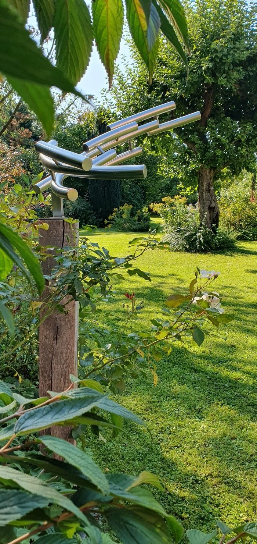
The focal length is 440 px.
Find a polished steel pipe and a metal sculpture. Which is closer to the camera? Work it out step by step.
Polished steel pipe: pixel (143, 114), depth ~ 188.8 cm
Metal sculpture: pixel (102, 154), depth ~ 156.2 cm
Comparison: 156.2 < 188.8
Closer to the camera: metal sculpture
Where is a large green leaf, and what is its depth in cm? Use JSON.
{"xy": [54, 414], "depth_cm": 72.5}
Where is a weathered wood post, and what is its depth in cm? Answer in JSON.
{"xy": [57, 327], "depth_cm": 183.8}
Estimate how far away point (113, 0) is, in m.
0.718
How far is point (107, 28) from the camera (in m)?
0.726
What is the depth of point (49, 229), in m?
1.945
